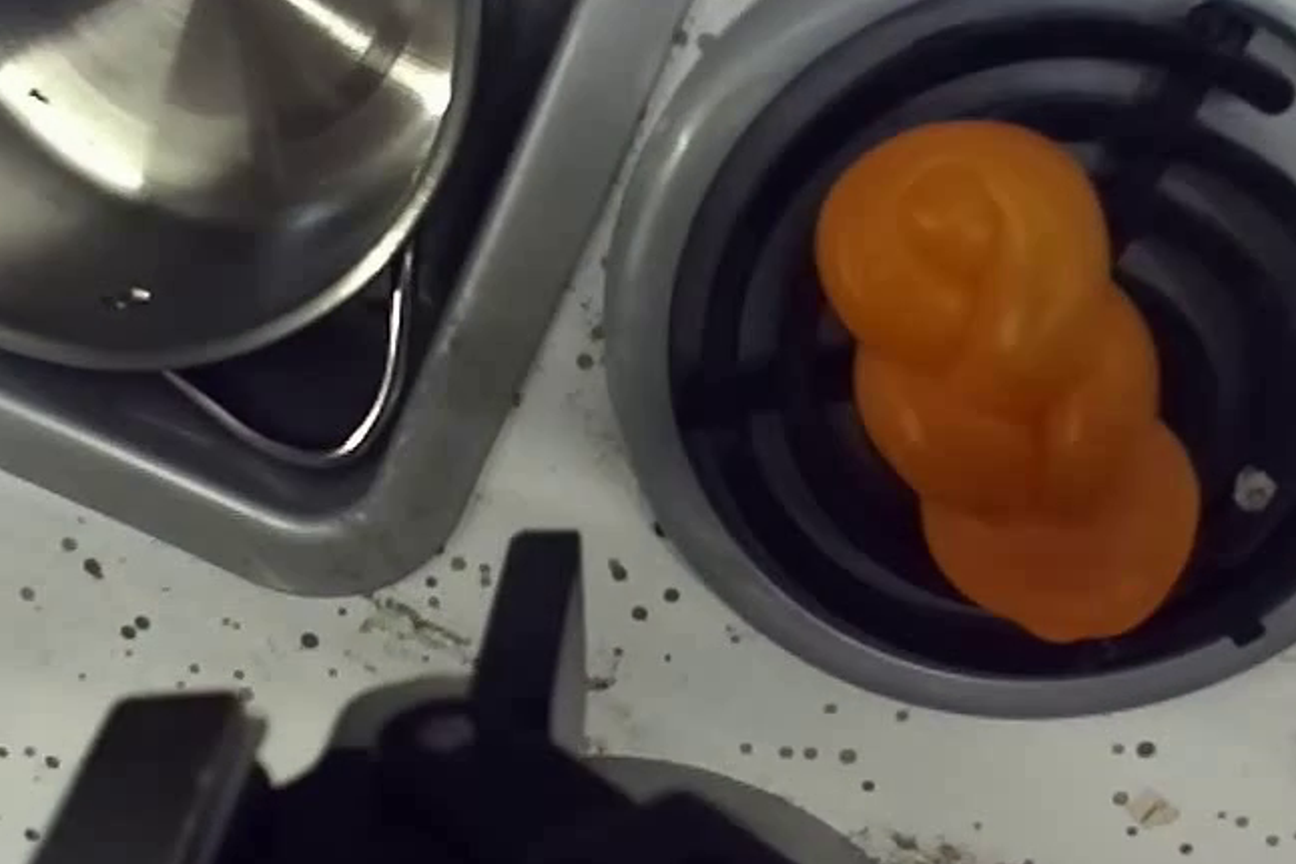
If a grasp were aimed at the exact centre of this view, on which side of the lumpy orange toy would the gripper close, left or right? left
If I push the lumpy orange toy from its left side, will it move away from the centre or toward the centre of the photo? away from the centre
